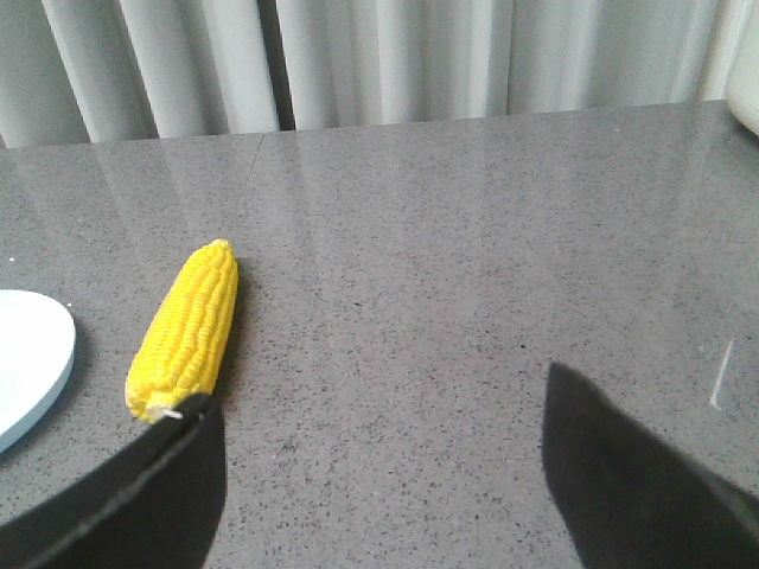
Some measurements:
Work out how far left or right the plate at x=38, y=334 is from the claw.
Left by 25.0cm.

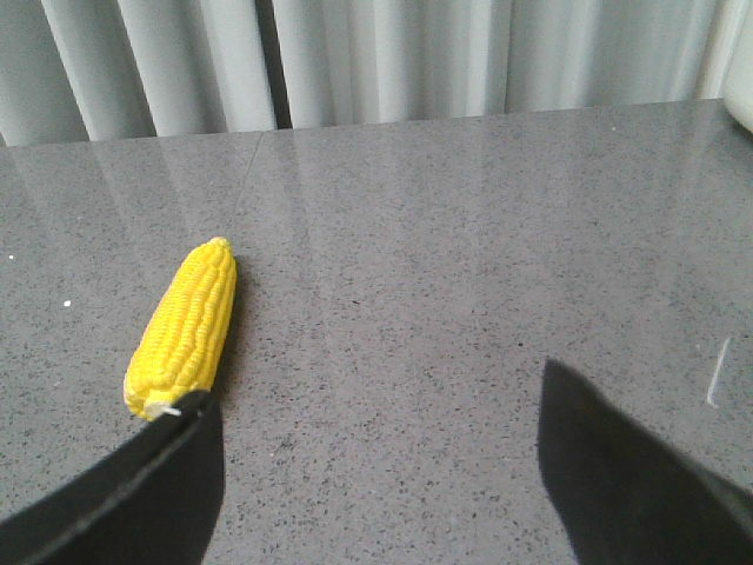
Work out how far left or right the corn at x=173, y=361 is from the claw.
Left by 12.0cm.

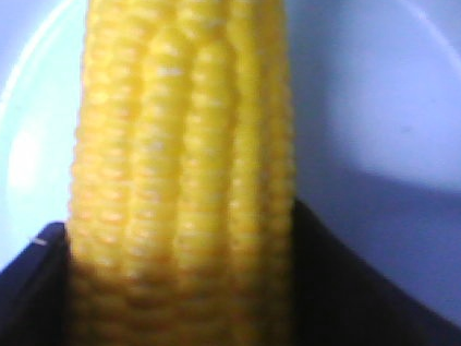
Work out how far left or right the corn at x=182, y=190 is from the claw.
Left by 0.1cm.

